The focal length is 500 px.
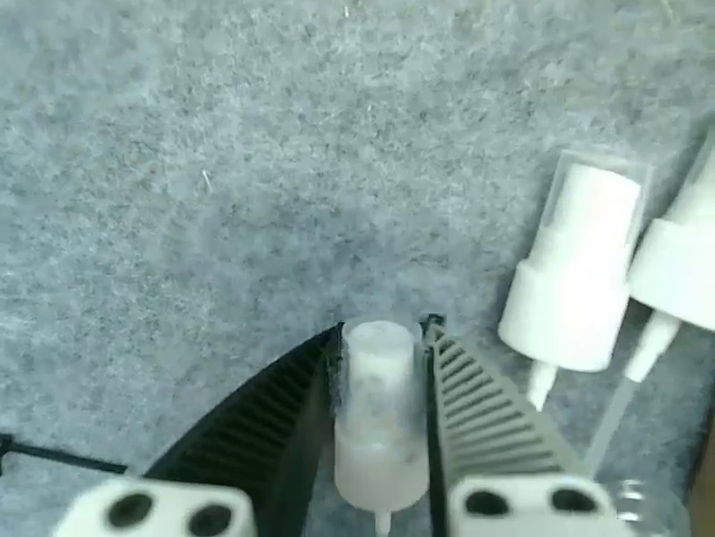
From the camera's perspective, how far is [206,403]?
0.13 m

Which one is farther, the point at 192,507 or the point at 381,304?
the point at 381,304

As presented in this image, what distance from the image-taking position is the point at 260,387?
0.355 feet

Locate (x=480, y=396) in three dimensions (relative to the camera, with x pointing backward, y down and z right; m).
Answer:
(-0.101, 0.026, 0.025)

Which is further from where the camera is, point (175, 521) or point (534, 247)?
point (534, 247)

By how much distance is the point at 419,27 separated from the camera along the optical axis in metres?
0.10

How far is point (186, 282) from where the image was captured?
0.12 m

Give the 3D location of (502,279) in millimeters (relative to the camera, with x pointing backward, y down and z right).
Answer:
(-115, 3, 33)

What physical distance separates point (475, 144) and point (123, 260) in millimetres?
84

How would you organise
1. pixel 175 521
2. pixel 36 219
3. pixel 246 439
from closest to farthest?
pixel 175 521
pixel 246 439
pixel 36 219

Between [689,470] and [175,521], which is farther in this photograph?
[689,470]

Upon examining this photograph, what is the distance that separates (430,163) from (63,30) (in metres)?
0.08

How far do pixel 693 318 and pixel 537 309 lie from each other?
28 millimetres

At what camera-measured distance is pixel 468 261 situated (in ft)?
0.38

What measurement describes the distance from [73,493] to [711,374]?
0.17 metres

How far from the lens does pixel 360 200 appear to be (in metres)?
0.11

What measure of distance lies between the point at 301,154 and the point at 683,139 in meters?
0.08

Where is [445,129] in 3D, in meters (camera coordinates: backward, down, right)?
(-0.105, -0.029, 0.018)

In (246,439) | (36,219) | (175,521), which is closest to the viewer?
(175,521)

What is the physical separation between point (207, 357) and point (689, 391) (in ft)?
0.39

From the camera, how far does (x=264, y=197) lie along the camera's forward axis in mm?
112

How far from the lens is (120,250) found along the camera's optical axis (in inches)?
4.64

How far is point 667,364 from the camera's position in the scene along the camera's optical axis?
0.395 ft
